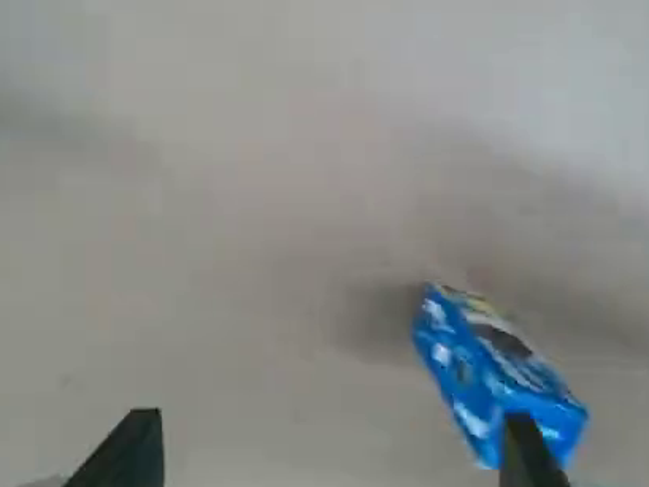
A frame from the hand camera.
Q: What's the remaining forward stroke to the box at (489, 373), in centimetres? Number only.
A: 22.0
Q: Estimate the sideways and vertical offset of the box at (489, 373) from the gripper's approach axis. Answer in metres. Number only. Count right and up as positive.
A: (0.080, -0.070)
